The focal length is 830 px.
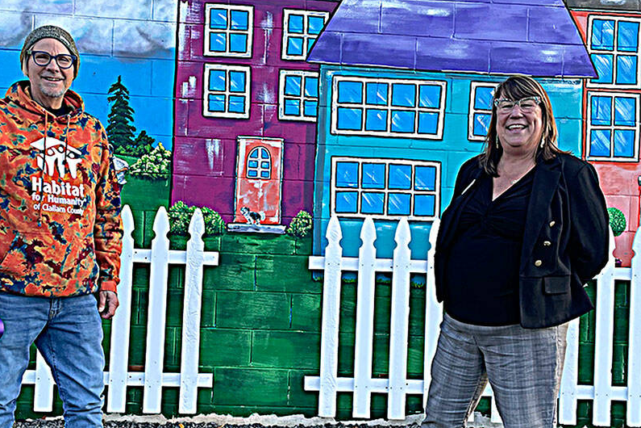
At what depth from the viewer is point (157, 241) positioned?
186 inches

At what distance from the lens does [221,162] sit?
4.92 m

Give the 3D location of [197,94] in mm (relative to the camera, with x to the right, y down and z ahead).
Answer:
(-725, -701, 4933)

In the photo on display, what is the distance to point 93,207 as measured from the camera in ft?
10.2

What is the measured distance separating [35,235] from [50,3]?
2.42m

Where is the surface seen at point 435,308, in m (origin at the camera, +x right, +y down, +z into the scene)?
(0.67, 0.56, 4.90)

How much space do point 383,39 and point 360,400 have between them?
2143mm

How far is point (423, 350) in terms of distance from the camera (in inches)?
193

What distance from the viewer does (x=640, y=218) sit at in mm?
5144

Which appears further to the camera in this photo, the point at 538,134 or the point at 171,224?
the point at 171,224

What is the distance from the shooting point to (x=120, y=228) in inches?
128

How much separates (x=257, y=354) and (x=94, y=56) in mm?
1995

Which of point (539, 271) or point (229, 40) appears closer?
point (539, 271)

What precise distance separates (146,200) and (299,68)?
1.21 m

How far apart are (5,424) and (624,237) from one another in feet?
12.3

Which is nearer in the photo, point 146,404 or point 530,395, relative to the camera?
point 530,395

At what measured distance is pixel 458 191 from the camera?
3.41 metres

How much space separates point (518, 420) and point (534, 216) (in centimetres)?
75

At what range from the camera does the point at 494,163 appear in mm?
3310

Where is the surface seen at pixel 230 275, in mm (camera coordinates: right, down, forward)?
(-536, 366, 4907)

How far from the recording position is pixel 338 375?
16.0 ft
